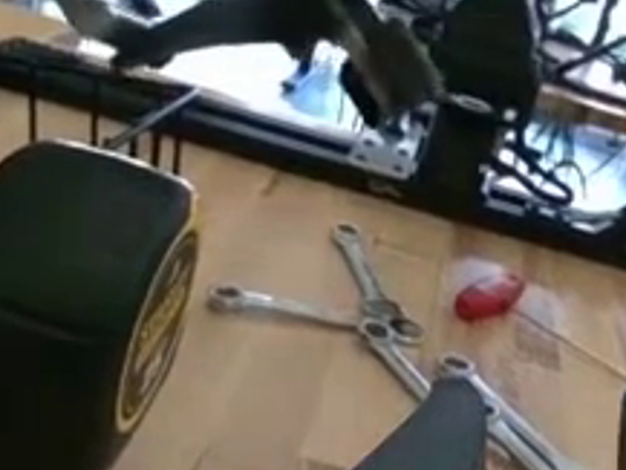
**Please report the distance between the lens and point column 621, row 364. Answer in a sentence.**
In camera coordinates, point column 621, row 364 has a depth of 0.498 metres.

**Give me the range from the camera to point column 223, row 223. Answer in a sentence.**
Along the camera's viewing axis, point column 223, row 223 is 0.533 metres out.

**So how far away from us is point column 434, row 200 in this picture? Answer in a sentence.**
Seen from the camera, point column 434, row 200 lies at a depth of 0.656 metres.

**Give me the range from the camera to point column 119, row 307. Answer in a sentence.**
Point column 119, row 307 lies at roughly 0.231 metres from the camera.

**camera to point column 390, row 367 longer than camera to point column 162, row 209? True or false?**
True.

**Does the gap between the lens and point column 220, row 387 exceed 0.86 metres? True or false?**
False.

